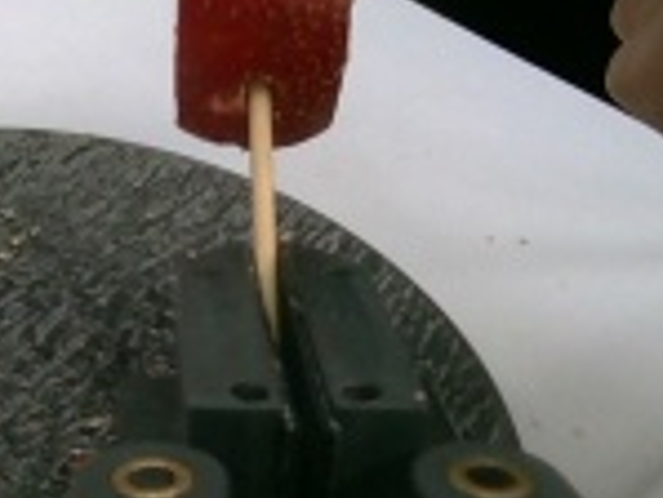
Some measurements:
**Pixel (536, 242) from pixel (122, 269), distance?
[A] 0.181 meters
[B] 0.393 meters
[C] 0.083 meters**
A

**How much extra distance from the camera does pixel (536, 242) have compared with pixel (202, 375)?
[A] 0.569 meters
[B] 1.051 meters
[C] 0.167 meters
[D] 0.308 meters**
D

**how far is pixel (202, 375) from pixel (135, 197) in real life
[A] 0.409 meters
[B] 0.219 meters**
B

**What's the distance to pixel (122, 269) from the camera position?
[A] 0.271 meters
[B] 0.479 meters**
A

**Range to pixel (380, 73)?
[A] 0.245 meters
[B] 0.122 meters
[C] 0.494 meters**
C

